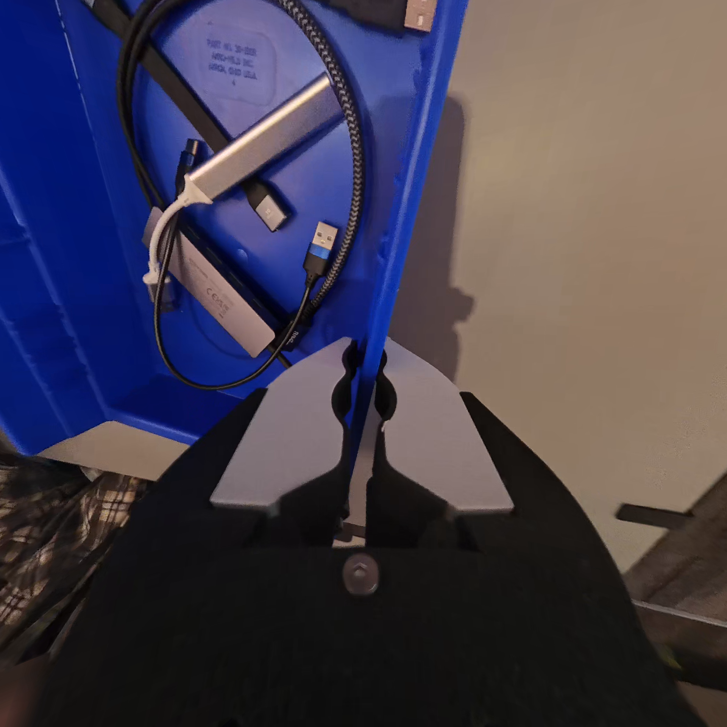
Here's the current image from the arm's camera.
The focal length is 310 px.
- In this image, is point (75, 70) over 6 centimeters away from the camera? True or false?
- true
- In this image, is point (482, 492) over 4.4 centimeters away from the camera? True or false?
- true
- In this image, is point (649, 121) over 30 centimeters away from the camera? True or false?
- false
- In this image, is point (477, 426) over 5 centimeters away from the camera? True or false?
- true
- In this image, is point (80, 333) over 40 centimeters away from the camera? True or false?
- false
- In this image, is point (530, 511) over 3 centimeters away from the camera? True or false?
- true
